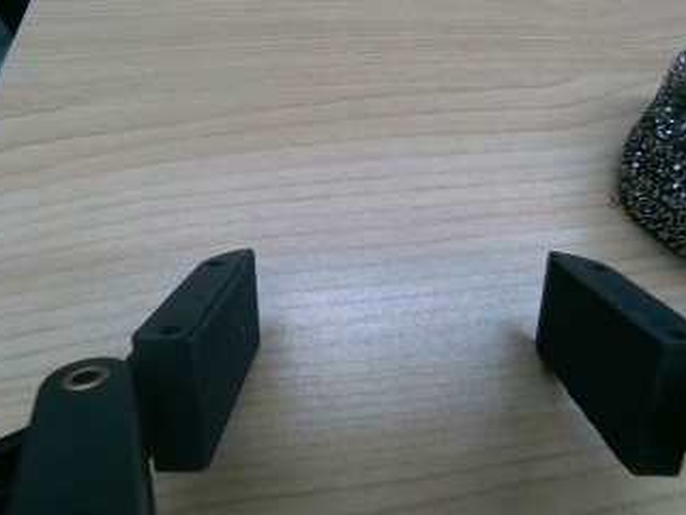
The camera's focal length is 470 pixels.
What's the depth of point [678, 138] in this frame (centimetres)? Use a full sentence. Point [678, 138] is at a depth of 10.4 centimetres.
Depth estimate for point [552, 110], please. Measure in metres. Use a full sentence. The distance from the camera to point [552, 110] is 0.142 metres.
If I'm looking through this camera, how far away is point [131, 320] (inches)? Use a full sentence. From the viewpoint of this photo, point [131, 320] is 4.3 inches away.
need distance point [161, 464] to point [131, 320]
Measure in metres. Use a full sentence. Measured point to point, point [161, 464] and point [131, 320] are 0.051 metres apart.
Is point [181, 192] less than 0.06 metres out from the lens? nope
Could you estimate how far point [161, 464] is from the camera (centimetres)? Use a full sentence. The z-distance from the camera to point [161, 464] is 6.7 centimetres.
